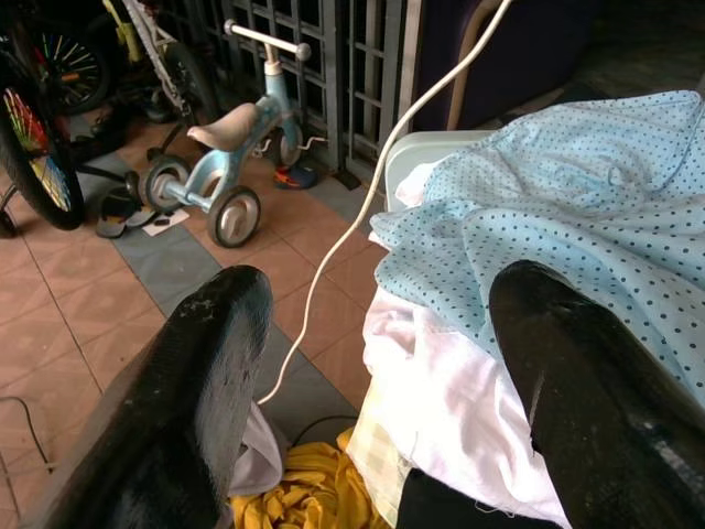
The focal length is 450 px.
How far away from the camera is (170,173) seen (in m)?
1.222

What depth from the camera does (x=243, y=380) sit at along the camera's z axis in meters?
0.083

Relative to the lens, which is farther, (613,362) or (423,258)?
(423,258)

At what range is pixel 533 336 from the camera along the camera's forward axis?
0.080 meters

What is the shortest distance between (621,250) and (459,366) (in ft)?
0.288

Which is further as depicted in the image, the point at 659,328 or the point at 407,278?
the point at 407,278

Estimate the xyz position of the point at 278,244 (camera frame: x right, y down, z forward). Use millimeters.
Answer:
(-208, -50, 1176)

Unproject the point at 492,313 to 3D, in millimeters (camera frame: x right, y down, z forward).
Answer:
(32, 12, 103)

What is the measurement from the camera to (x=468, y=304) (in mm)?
211

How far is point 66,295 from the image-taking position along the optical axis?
1.061 m

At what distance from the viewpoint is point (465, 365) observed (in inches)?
8.12

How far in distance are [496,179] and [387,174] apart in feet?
0.383

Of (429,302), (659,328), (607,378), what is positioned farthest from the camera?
(429,302)

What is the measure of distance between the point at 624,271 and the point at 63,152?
4.463 ft

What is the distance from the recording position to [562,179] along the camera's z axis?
346mm

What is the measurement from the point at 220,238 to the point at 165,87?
2.080 feet

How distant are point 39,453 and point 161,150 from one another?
0.878 m

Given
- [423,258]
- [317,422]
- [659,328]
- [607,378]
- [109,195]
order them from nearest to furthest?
[607,378], [659,328], [423,258], [317,422], [109,195]

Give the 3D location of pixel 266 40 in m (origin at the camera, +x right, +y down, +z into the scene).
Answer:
(-0.237, -0.582, 1.150)

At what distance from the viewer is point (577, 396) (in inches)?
2.62

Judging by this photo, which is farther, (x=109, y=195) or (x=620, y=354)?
(x=109, y=195)

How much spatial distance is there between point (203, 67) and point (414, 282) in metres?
1.250

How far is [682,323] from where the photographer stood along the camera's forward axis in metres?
0.169
